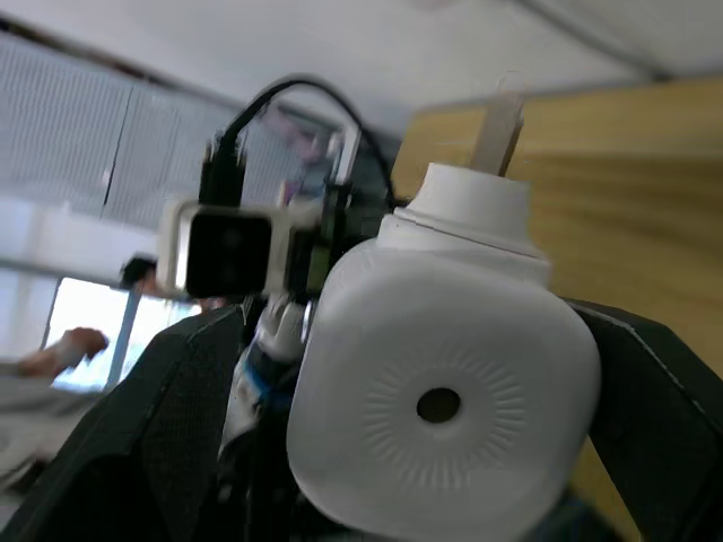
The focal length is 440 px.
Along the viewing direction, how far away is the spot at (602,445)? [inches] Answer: Looks like 3.3 inches.
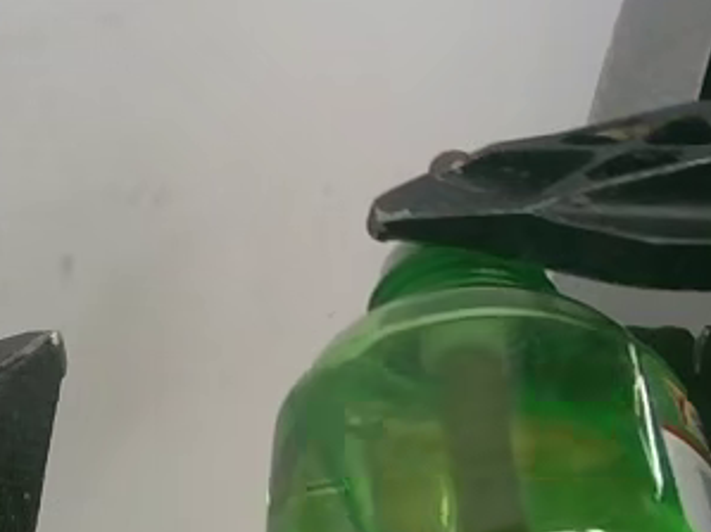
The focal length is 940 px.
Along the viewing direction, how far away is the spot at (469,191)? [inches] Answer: Looks like 4.4 inches.
